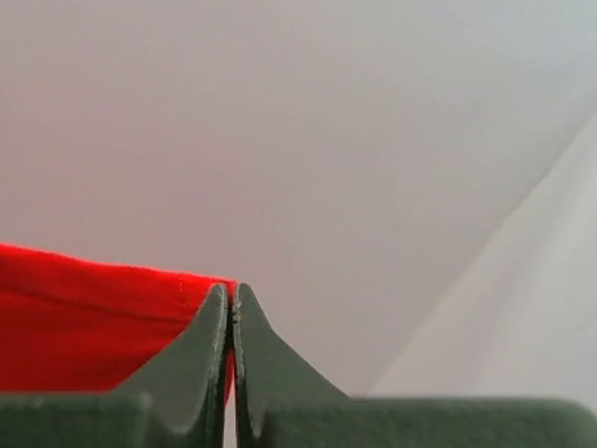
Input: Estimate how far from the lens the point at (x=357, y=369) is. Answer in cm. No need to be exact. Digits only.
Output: 78
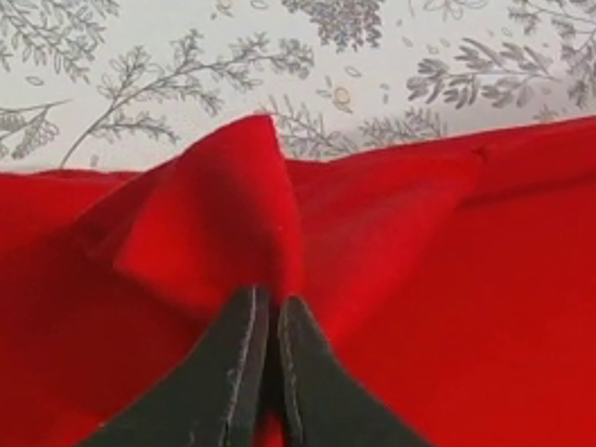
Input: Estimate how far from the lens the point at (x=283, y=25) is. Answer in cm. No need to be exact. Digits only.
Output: 37
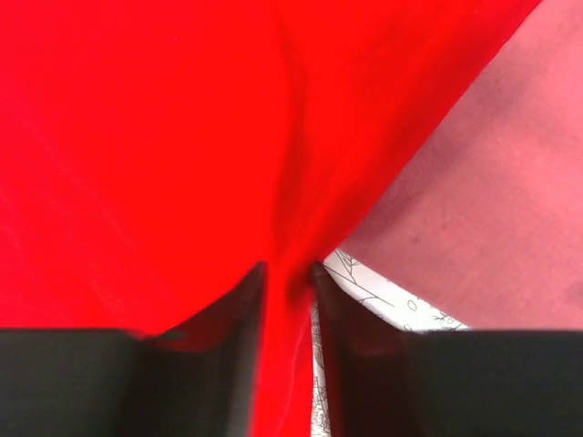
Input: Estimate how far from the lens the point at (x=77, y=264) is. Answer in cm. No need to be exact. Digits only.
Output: 25
